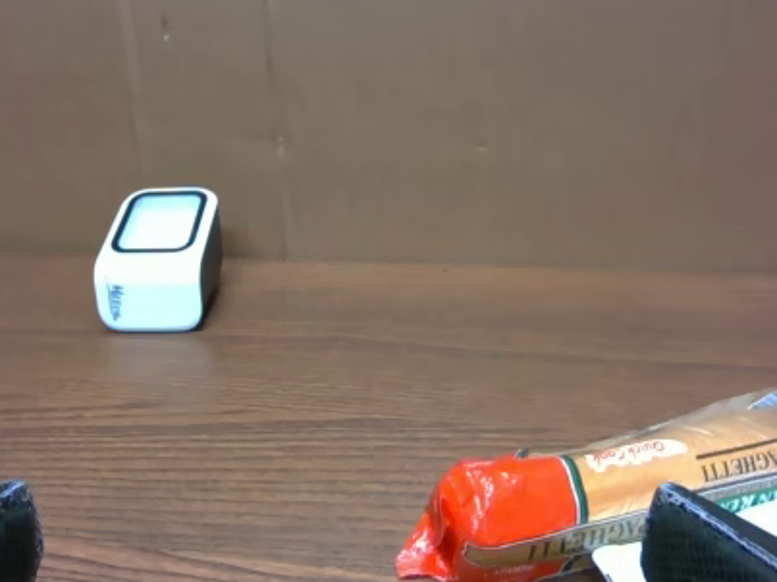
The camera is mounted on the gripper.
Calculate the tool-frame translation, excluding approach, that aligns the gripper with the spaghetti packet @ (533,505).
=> 8.1 centimetres to the right / 12.0 centimetres down
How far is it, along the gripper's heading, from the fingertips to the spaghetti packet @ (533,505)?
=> around 12.9 centimetres
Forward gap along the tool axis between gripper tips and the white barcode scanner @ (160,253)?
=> around 40.8 centimetres
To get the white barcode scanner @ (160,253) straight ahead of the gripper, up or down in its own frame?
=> down
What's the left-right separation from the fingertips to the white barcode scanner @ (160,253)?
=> 14.8 centimetres to the left
